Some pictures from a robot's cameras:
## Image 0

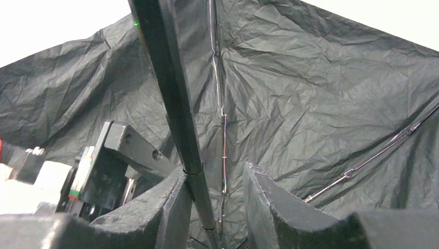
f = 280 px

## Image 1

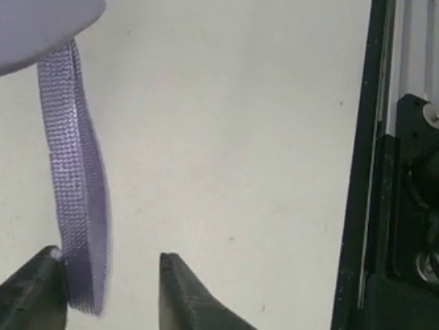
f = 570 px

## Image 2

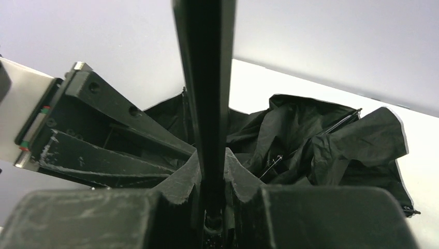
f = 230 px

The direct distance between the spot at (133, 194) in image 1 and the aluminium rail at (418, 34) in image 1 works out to 16 inches.
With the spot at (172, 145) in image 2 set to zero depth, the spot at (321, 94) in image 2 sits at 18 inches.
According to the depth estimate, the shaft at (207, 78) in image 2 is 2 inches from the camera.
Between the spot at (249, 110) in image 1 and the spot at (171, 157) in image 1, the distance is 4 inches.
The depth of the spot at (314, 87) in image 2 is 26 inches.
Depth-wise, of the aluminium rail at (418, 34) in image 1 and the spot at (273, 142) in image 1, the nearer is the spot at (273, 142) in image 1.
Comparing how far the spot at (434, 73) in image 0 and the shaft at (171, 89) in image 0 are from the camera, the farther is the spot at (434, 73) in image 0.
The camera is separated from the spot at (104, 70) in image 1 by 19 inches.
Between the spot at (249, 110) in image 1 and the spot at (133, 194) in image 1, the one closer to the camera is the spot at (133, 194) in image 1.
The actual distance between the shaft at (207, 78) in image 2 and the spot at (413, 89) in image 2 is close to 24 inches.
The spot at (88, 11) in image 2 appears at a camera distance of 23 inches.
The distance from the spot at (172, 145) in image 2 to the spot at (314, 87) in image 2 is 24 inches.
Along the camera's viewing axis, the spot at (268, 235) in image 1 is 18 inches out.
